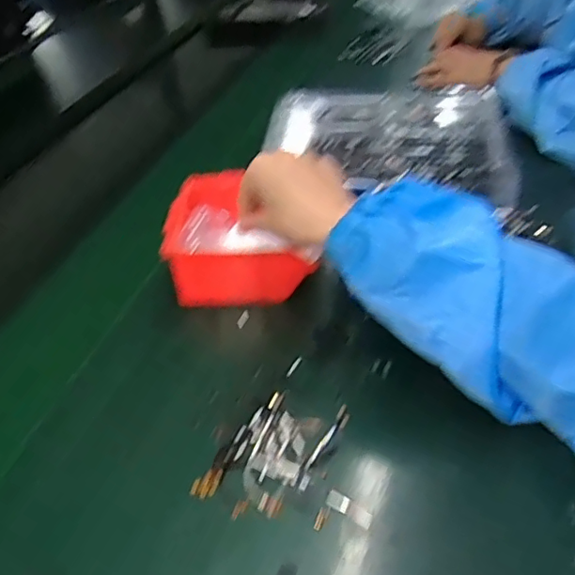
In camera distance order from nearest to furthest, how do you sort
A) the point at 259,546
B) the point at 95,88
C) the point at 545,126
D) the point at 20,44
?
the point at 259,546 → the point at 545,126 → the point at 20,44 → the point at 95,88

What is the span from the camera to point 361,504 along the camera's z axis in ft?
1.210

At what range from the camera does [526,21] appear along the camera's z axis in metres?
0.892

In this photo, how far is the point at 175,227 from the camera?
0.527 m

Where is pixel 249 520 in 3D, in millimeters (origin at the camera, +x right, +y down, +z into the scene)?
(-24, 150, 367)

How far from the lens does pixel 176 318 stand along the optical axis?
1.705ft

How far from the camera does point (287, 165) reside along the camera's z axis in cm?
43.0

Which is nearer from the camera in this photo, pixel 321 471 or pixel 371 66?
pixel 321 471

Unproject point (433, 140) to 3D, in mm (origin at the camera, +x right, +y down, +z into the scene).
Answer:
(161, -162, 630)

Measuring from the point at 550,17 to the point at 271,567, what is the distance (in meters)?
0.854

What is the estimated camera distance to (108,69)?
1579 millimetres

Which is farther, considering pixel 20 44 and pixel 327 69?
pixel 20 44

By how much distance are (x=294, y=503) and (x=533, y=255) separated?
0.225 metres

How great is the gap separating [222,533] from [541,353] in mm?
231

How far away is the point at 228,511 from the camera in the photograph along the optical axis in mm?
372

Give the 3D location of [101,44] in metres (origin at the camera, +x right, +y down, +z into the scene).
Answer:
(-0.495, -0.648, 1.528)

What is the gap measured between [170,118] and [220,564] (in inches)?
61.54

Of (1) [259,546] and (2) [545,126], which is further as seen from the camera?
(2) [545,126]

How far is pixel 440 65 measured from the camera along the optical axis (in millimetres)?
821

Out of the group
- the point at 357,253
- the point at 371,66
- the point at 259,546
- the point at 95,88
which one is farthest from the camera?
the point at 95,88

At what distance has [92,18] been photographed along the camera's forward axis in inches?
57.86

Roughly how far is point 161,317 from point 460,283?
0.272 metres
